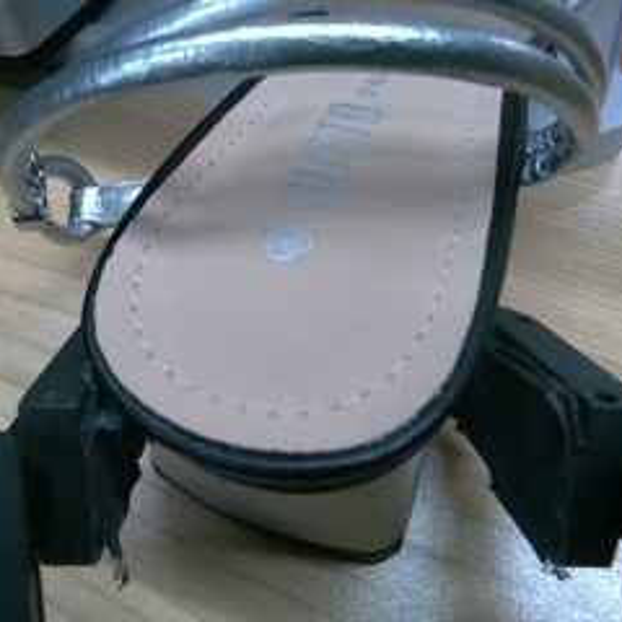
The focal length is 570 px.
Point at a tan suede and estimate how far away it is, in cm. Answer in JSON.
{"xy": [288, 294], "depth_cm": 6.4}
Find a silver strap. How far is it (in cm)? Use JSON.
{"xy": [161, 53], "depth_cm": 5.4}
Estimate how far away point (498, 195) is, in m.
0.07
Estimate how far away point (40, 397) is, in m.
0.06
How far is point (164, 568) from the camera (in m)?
0.10
